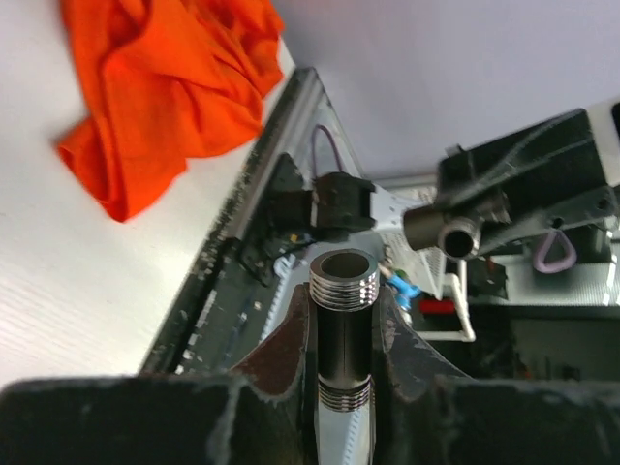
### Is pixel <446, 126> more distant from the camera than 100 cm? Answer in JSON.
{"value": false}

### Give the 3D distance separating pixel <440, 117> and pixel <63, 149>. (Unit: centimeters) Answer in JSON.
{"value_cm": 62.3}

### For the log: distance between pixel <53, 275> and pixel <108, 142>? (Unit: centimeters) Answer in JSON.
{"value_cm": 11.7}

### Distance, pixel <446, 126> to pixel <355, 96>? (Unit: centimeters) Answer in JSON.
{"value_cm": 18.3}

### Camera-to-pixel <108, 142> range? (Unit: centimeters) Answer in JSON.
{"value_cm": 37.4}

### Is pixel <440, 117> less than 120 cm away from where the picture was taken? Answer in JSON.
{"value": true}

